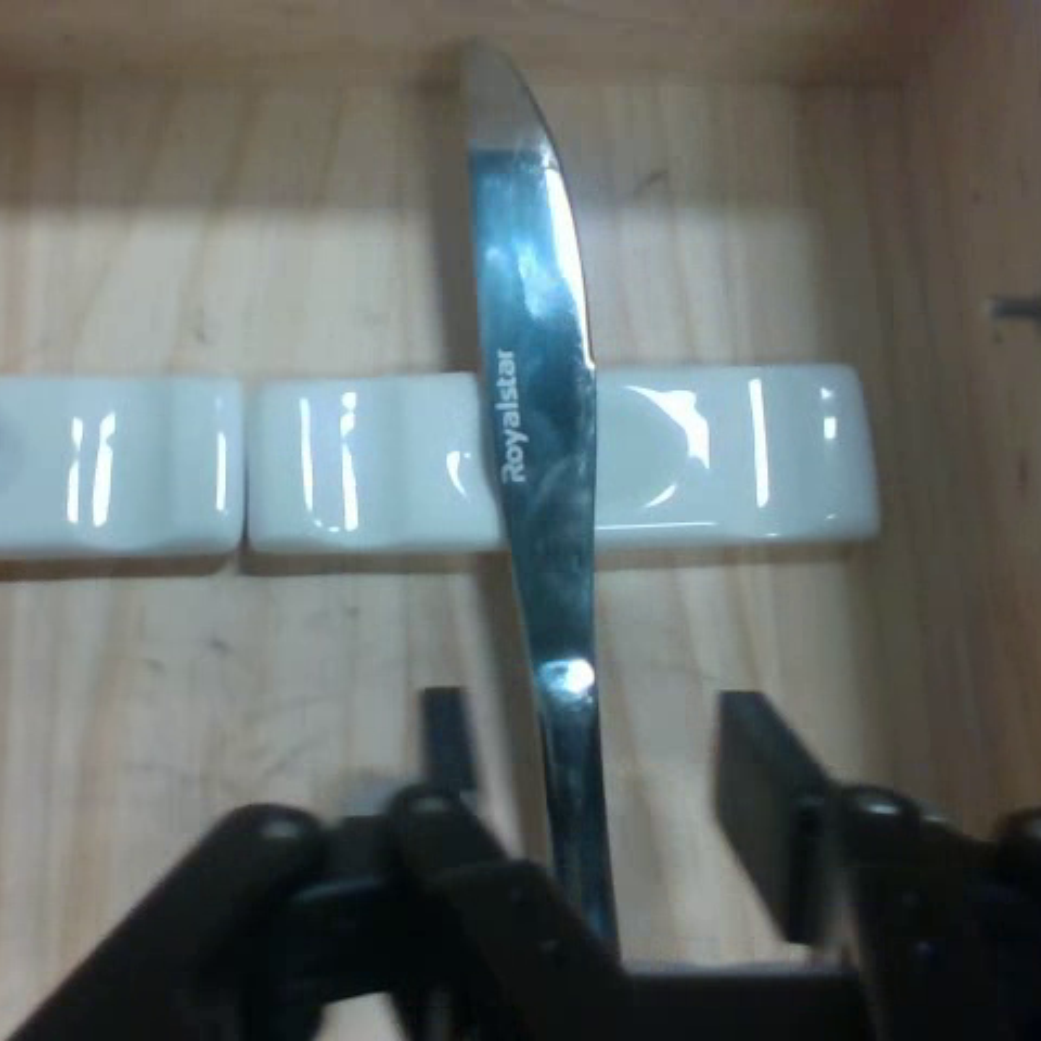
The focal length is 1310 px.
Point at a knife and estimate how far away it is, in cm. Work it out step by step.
Location: (534, 335)
Edges: (499, 498), (592, 489)
Size in pixels = √((592 − 499)² + (498 − 489)²) = 93 px
Actual size ≈ 1.7 cm
Depth = focal length × actual size / size in pixels = 1310 × 1.7 / 93 = 23.9 cm
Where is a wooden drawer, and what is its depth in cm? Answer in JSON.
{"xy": [211, 185], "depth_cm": 26.0}
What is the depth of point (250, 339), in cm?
25.3
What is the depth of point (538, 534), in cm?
23.4
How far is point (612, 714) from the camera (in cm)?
23.7
